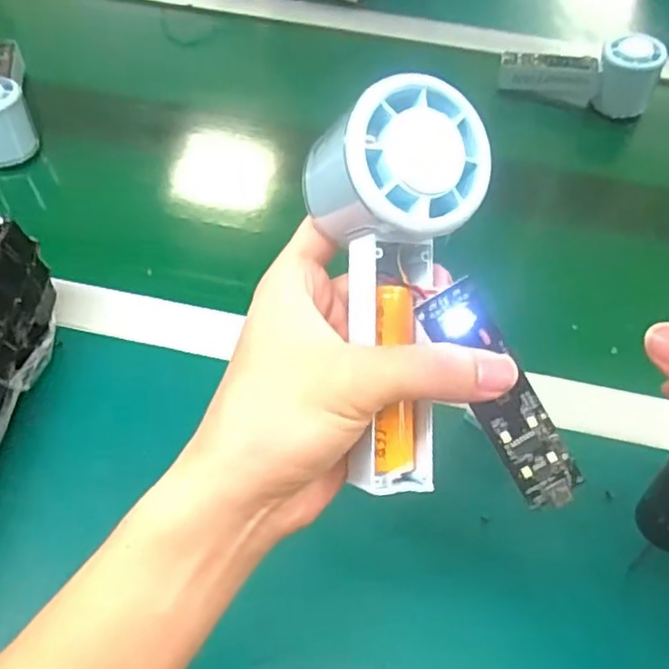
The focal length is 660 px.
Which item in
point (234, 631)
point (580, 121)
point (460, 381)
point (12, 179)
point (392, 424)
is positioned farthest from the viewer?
point (580, 121)

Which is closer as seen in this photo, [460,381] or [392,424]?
[460,381]

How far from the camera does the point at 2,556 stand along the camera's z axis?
400 mm

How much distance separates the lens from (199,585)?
244 mm

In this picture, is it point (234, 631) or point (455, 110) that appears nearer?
point (455, 110)

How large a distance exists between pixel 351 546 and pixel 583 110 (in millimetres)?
513

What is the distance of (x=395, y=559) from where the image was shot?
16.43 inches

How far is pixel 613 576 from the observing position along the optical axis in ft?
1.336

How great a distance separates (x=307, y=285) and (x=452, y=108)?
86 mm

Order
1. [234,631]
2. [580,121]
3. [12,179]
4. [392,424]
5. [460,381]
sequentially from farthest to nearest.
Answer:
1. [580,121]
2. [12,179]
3. [234,631]
4. [392,424]
5. [460,381]

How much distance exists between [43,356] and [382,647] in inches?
11.76

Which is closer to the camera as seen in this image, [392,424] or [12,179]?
[392,424]

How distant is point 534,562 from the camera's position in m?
0.410

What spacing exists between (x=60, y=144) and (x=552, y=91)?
49.9 centimetres

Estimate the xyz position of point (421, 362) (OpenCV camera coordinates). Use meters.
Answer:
(0.029, 0.009, 0.224)

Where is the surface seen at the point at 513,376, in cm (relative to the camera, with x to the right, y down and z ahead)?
(6.3, 1.5, 23.0)

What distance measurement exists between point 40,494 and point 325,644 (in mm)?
205

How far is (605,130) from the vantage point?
0.686 m

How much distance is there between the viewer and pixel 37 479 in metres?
0.428

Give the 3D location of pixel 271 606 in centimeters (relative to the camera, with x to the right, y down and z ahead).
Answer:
(-3.8, 16.5, 39.8)

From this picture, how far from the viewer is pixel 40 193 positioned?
25.11 inches

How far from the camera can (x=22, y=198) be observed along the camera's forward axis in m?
0.633

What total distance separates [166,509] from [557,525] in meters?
0.277
